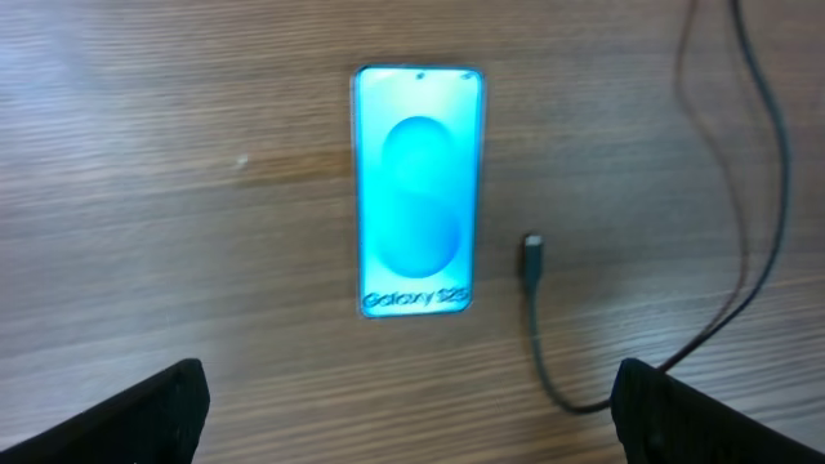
Query: Does the phone at column 417, row 102 surpass 88 mm in width? Return a boolean.
Result: False
Query: How far back from the lens is the phone at column 417, row 102?
Result: Approximately 228 mm.
Query: Please, the length of the phone at column 417, row 102?
Result: Approximately 143 mm.
